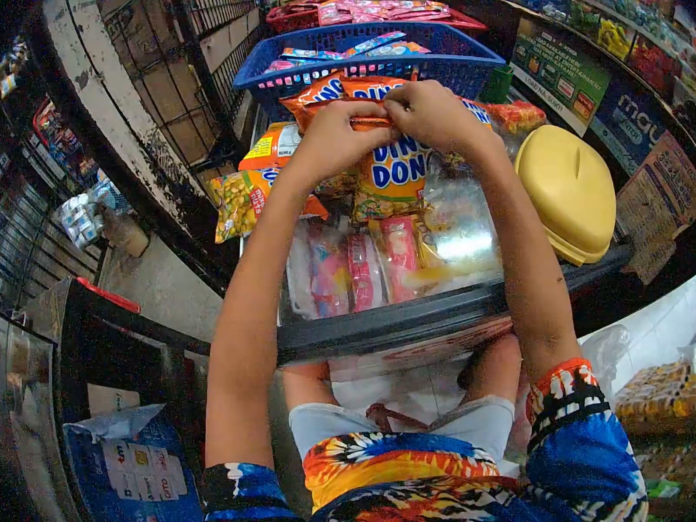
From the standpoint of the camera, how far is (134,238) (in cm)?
151.9

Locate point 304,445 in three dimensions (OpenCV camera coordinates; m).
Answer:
(-0.096, 0.385, 0.462)

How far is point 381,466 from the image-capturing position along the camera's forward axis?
33.8 cm

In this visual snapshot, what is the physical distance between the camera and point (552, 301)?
0.202 meters

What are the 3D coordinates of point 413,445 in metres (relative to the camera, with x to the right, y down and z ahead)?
(0.117, 0.345, 0.404)

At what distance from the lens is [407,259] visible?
447 millimetres

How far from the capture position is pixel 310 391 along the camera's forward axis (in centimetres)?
58.1

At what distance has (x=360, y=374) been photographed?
0.945 metres

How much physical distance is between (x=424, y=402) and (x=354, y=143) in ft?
3.214

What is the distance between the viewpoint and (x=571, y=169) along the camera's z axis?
255 millimetres

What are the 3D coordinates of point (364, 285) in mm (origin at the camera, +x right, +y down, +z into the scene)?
(28, 40, 447)

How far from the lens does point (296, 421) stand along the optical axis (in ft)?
1.638

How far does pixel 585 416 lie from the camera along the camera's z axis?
0.127m
